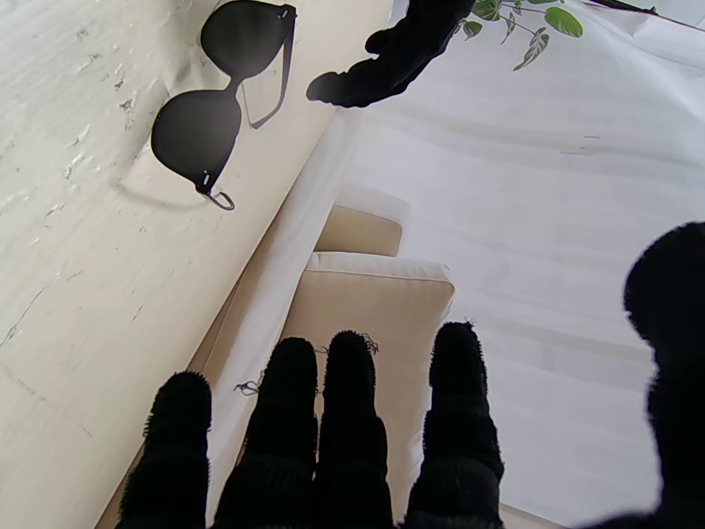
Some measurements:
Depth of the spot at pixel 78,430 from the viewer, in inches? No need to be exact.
around 11 inches
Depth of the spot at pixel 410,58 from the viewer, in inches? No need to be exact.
around 10 inches
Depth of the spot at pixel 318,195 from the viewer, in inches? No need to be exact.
around 25 inches
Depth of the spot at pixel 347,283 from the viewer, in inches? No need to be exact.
around 22 inches
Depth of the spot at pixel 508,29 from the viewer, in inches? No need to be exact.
around 33 inches
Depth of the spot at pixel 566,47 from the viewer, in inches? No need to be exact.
around 32 inches
